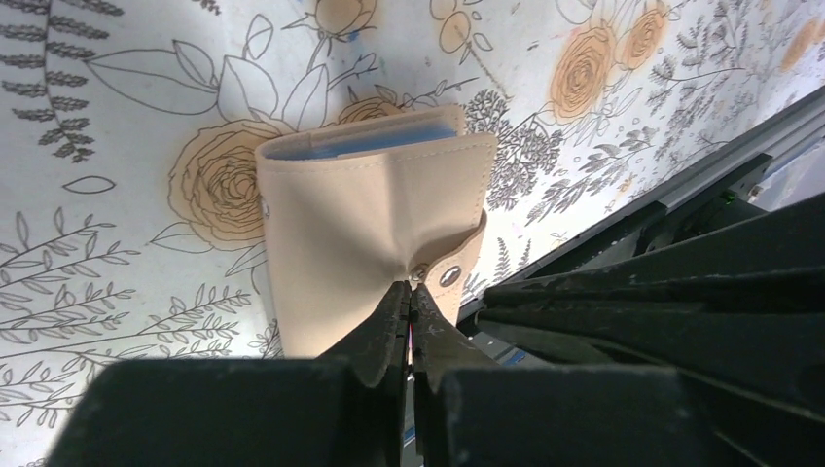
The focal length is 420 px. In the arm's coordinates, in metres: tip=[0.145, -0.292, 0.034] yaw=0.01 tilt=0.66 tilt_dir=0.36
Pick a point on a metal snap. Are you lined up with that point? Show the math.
Metal snap: at (450, 276)
Where the gripper would land if lowered vertically: (372, 254)
Error right in the picture: about 0.017 m
Error up in the picture: about -0.001 m
Picture right, in the arm's axes = (cos(yaw), sin(yaw)) = (cos(0.01), sin(0.01)) = (1.000, 0.010)
Picture up, in the arm's axes = (-sin(yaw), cos(yaw)) = (-0.010, 1.000)
Move = error right * picture right + error up * picture up = 0.017 * (1.000, 0.010) + (-0.001) * (-0.010, 1.000) = (0.017, -0.001) m
Goal = tip + move = (0.145, -0.292) + (0.017, -0.001) = (0.162, -0.293) m
Distance to move = sqrt(0.017^2 + (-0.001)^2) = 0.017 m
Lined up (within 0.02 m)? 0.017 < 0.02, so yes
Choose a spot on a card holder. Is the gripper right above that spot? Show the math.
Card holder: at (376, 221)
Where the gripper would land if lowered vertically: (372, 254)
Error right in the picture: about -0.010 m
Error up in the picture: about 0.033 m
Picture right, in the arm's axes = (cos(yaw), sin(yaw)) = (cos(0.01), sin(0.01)) = (1.000, 0.010)
Picture up, in the arm's axes = (-sin(yaw), cos(yaw)) = (-0.010, 1.000)
Move = error right * picture right + error up * picture up = -0.010 * (1.000, 0.010) + 0.033 * (-0.010, 1.000) = (-0.010, 0.033) m
Goal = tip + move = (0.145, -0.292) + (-0.010, 0.033) = (0.135, -0.259) m
Distance to move = sqrt((-0.010)^2 + 0.033^2) = 0.034 m
Lined up (within 0.02 m)? 0.034 >= 0.02, so no
